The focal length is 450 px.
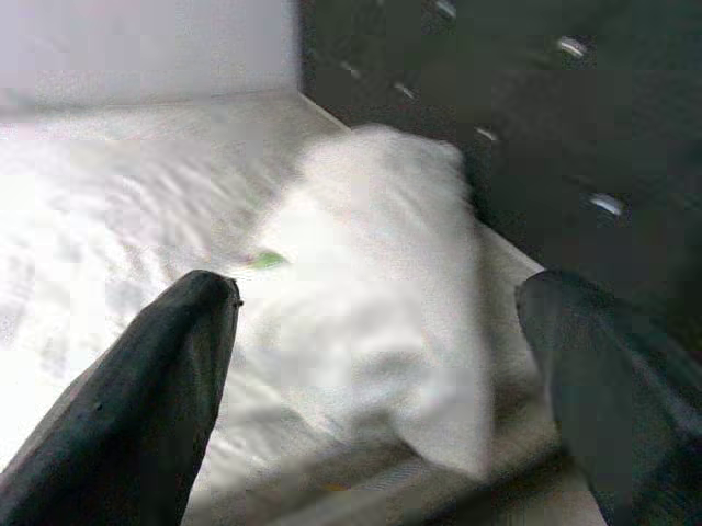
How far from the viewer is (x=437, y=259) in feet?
1.71

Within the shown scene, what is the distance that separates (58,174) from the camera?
0.96 metres

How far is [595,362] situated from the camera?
7.5 cm

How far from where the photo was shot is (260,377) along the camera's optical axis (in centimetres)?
50.6

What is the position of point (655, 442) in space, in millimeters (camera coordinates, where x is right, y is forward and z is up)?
(43, 62, -25)

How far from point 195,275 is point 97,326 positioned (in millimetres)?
610

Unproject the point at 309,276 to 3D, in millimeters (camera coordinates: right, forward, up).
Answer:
(-44, 507, -18)

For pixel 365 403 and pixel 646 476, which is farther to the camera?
pixel 365 403

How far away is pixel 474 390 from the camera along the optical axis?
46.3cm

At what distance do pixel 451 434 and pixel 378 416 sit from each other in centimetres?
7.8

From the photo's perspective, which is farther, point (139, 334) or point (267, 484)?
point (267, 484)

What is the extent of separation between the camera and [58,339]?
0.59 m

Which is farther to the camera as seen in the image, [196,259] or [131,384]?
[196,259]

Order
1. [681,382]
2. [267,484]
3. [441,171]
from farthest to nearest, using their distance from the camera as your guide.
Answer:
[441,171], [267,484], [681,382]

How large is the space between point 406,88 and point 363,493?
787 millimetres

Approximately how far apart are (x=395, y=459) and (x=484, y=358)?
0.16 meters

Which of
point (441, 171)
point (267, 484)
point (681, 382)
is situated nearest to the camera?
point (681, 382)

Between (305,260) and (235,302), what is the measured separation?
42.1 centimetres

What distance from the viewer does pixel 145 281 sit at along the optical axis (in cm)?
69.2

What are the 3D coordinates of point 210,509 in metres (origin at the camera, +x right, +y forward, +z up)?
(-0.134, 0.432, -0.239)

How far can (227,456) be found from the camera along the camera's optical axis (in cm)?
46.4

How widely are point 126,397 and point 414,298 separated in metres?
0.43

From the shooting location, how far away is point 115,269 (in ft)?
2.34
